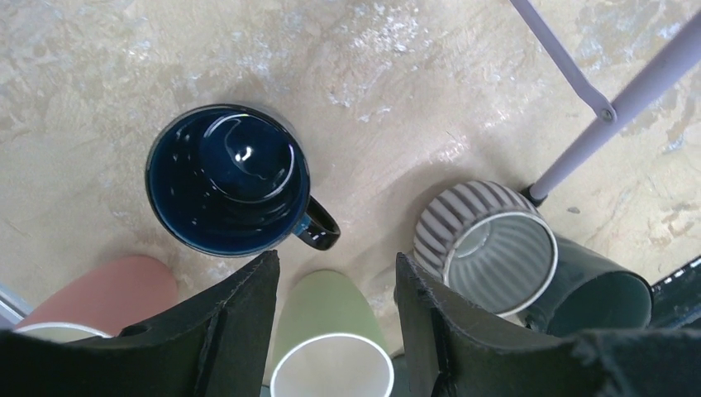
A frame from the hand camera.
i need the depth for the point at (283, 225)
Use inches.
approximately 8.6in
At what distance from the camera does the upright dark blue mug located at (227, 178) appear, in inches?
approximately 10.6in
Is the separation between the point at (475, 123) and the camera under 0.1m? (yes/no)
no
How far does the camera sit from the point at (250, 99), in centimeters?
approximately 26.4cm
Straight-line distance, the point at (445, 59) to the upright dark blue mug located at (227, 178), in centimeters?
approximately 19.2cm
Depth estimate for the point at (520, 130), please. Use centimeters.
approximately 30.3cm
